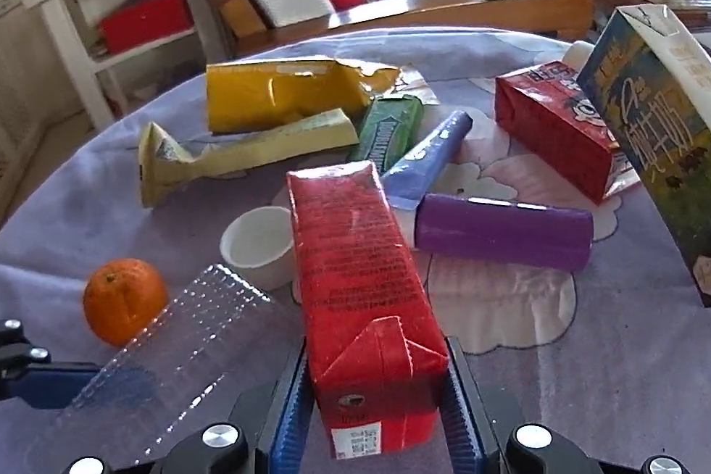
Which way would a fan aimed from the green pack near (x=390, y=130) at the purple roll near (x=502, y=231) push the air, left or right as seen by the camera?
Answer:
right
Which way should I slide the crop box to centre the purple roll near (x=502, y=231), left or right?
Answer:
right
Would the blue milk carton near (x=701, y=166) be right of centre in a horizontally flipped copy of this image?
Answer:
no
